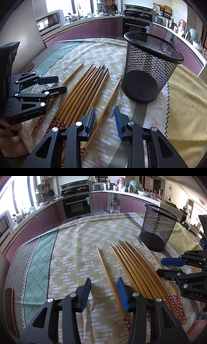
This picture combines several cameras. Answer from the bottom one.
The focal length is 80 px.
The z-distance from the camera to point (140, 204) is 69.6 centimeters.
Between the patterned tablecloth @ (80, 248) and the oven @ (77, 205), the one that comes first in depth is the patterned tablecloth.
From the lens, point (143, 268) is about 13.8 centimeters away.
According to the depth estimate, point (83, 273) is 14.0 centimeters from the camera.
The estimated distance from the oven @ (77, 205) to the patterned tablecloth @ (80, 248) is 229.5 centimeters.
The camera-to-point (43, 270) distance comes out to 14.4 centimeters.
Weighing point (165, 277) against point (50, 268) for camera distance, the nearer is point (165, 277).
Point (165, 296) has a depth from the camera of 9.8 centimeters.
